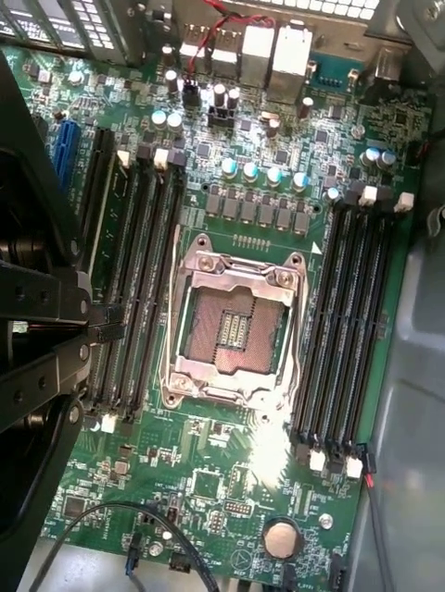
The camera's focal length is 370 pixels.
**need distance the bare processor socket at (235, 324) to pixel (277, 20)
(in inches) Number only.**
6.3

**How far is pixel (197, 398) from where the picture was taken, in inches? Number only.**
8.2

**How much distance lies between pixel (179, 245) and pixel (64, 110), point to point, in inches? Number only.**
4.2

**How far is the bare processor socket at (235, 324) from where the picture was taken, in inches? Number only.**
8.3

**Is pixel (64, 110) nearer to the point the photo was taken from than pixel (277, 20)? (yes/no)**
No.

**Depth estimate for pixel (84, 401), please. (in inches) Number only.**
8.1

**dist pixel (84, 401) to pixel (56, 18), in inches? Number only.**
8.1

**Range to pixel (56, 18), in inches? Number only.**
7.4

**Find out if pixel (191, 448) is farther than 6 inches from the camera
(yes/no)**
Yes.

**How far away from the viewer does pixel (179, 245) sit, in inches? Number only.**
8.3

